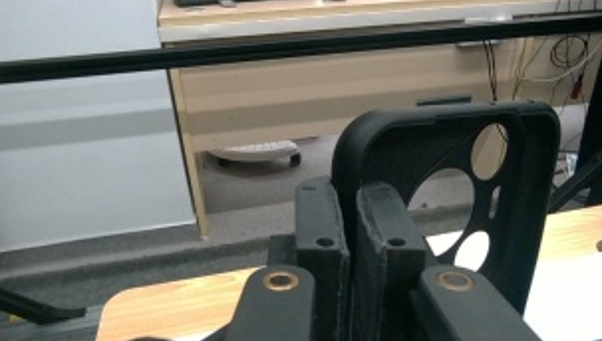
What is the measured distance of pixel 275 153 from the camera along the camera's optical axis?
192.1cm

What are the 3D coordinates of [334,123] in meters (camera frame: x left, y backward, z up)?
(-0.115, -1.483, 0.158)

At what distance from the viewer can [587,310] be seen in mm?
371

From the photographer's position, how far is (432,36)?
1058mm

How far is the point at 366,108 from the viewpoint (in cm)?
148.1

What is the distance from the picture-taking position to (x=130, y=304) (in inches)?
16.56

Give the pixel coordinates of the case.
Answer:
[515,228]

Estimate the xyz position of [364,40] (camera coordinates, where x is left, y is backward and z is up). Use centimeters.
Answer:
(-14.9, -102.9, 30.6)

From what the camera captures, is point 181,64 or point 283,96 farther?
point 283,96

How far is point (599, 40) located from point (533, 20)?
0.624 m

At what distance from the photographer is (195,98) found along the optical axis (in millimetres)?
1333

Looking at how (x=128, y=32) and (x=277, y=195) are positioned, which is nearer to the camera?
(x=128, y=32)

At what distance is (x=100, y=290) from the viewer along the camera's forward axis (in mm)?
1311

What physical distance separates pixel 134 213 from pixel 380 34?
96.0cm

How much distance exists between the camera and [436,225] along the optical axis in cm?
158.0

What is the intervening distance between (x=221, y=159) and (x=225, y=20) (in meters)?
0.940

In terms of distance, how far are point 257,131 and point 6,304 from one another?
33.93 inches

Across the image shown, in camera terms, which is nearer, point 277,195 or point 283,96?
point 283,96
